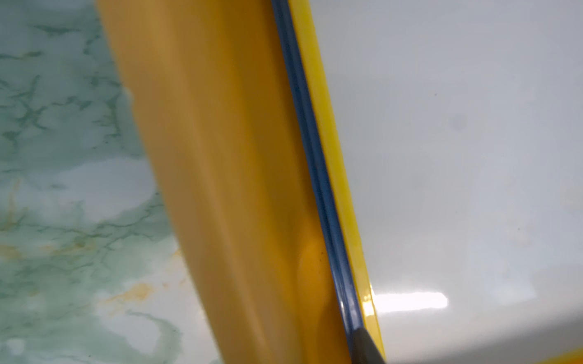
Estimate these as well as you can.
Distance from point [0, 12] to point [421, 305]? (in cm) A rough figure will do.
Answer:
Approx. 19 centimetres.
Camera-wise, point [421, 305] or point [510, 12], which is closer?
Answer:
Point [510, 12].
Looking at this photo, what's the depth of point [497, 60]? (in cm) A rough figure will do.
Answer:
Approx. 10 centimetres.
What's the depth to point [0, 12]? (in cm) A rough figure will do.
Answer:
Approx. 10 centimetres.
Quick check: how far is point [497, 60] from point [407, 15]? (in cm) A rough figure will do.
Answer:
Approx. 4 centimetres.
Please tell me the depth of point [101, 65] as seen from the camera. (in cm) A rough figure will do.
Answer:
Approx. 11 centimetres.
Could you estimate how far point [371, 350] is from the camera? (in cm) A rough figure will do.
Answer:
Approx. 8 centimetres.
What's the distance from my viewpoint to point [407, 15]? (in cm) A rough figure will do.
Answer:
Approx. 10 centimetres.
